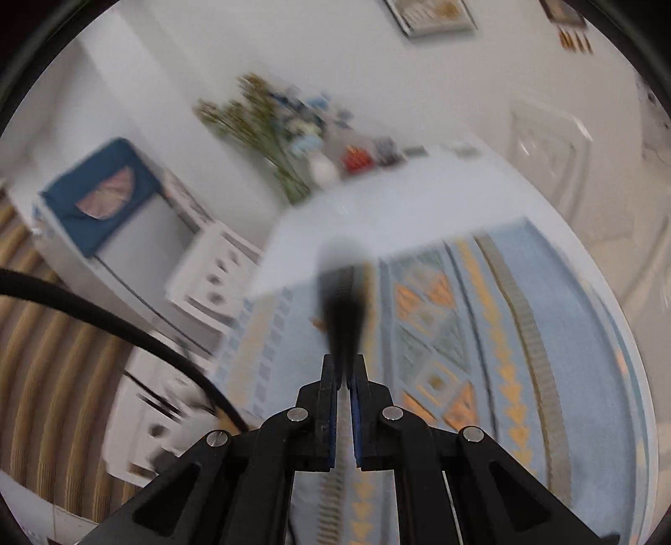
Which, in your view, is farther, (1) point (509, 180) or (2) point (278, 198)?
(2) point (278, 198)

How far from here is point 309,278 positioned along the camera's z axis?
1.968 feet

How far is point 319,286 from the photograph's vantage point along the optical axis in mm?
562

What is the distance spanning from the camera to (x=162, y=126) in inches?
23.75

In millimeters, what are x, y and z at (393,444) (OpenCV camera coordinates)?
(17, 45, 69)

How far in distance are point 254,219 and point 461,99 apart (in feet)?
3.006

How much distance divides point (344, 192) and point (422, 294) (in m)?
0.557

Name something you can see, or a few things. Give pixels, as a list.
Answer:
- black cable (104, 318)
- thin black utensil (343, 311)

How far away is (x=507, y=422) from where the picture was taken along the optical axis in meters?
0.231

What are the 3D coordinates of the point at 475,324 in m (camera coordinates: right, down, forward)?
(0.200, 0.039, 0.332)

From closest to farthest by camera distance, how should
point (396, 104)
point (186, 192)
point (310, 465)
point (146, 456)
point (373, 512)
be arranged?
point (310, 465) → point (373, 512) → point (146, 456) → point (396, 104) → point (186, 192)

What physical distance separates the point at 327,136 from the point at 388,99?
0.870ft

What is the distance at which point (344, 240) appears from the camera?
637mm

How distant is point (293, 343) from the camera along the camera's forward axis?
1.599 feet

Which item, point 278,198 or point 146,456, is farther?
point 278,198

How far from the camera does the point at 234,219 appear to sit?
0.936 meters

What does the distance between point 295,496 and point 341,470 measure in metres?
0.084

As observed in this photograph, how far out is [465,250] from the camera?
0.435 meters
